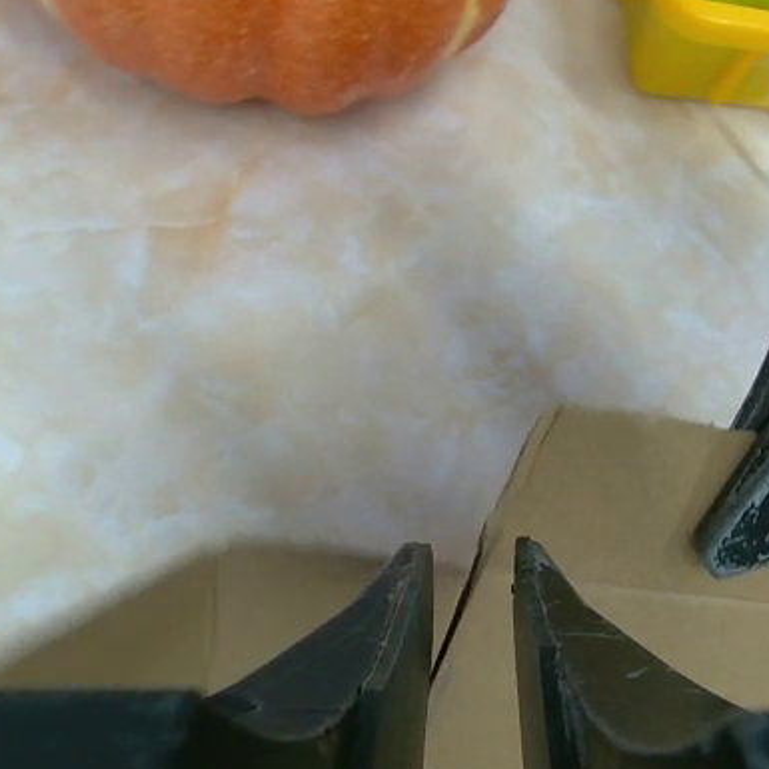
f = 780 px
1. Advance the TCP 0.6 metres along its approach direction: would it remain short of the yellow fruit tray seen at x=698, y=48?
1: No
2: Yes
1
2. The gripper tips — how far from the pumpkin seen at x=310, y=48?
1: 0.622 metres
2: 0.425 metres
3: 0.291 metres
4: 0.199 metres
4
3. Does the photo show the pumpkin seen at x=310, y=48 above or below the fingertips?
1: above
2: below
1
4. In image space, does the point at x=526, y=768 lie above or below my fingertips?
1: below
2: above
1
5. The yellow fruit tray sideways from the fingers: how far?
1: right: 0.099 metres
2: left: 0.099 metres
1
